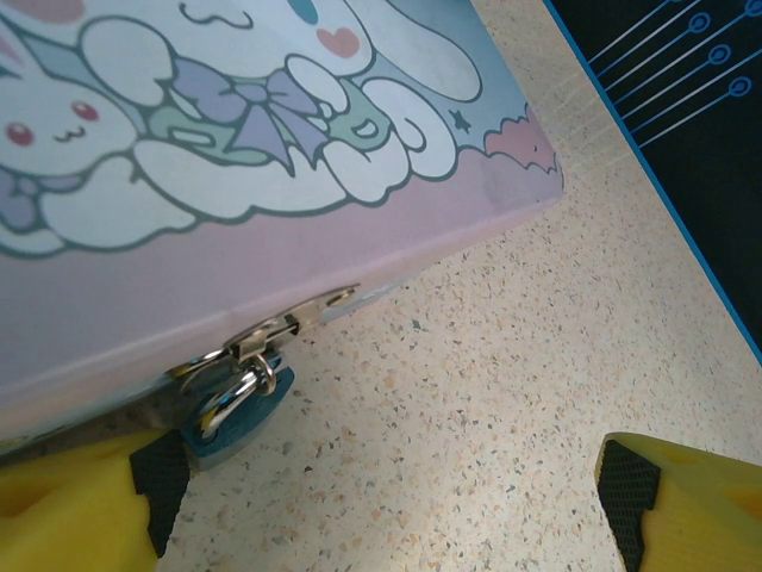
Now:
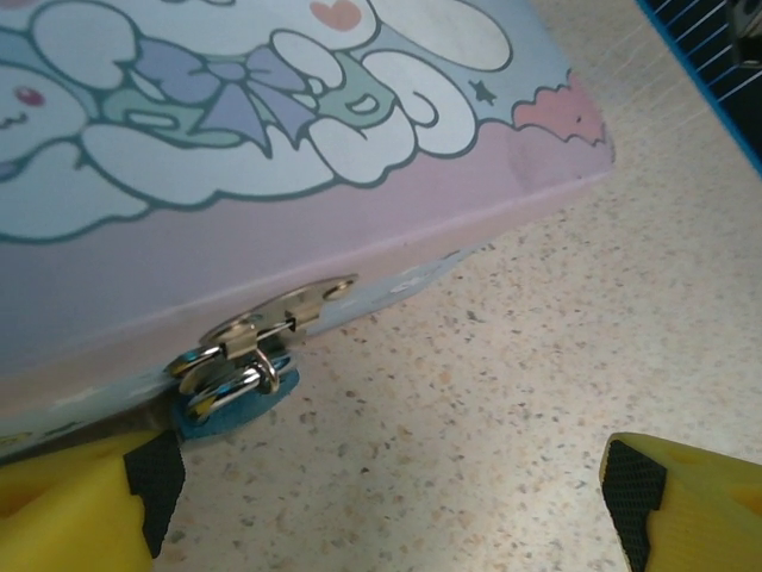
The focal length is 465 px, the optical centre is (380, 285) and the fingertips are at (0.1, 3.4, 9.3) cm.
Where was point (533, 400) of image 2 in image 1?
[471, 408]
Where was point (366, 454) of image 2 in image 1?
[309, 453]
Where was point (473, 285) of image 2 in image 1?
[418, 295]
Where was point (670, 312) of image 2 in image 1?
[595, 332]
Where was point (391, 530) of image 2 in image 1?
[331, 528]
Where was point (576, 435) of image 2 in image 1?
[508, 442]
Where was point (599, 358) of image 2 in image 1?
[531, 370]
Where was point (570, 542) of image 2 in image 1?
[500, 543]
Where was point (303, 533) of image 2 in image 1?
[243, 530]
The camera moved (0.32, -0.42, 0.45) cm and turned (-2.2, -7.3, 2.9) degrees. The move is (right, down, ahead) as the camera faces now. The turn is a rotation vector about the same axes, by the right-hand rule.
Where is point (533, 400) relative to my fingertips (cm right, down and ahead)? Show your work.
In image 1: (471, 408)
Lens distortion: small, but the shift is too small to rely on once the turn is undone
Depth ≈ 16.2 cm
Right of the camera = (x − centre x) × depth ÷ focal length = (533 − 380) × 16.2 ÷ 465 = 5.3 cm
Down from the camera = (y − centre y) × depth ÷ focal length = (400 − 285) × 16.2 ÷ 465 = 4.0 cm
From the fingertips = (right, down, depth) − fingertips = (5.3, 4.0, 16.2) − (0.1, 3.4, 9.3) = (5.2, 0.6, 6.9) cm
Would closing now pinch that exact spot? no
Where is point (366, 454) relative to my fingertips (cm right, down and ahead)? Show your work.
In image 1: (309, 453)
Lens distortion: small
With the camera's turn undone = (309, 453) rotated by (2.2, 7.3, -2.9) degrees = (377, 433)
Disparity in y = 433 − 454 = -21 px
Pixels from centre = 433 − 285 = 148 px
Depth = (focal length × move down − pixels from centre × move ahead) ÷ disparity = (465 × (-0.42) − 148 × 0.45) ÷ (-21) = (-195.3 − 66.6) ÷ (-21) = -261.9 ÷ (-21) = 12.5 cm
Right of the camera = (x − centre x) × depth ÷ focal length = (366 − 380) × 12.5 ÷ 465 = -0.4 cm
Down from the camera = (y − centre y) × depth ÷ focal length = (454 − 285) × 12.5 ÷ 465 = 4.5 cm
From the fingertips = (right, down, depth) − fingertips = (-0.4, 4.5, 12.5) − (0.1, 3.4, 9.3) = (-0.5, 1.1, 3.2) cm
Would closing now pinch that exact spot? no
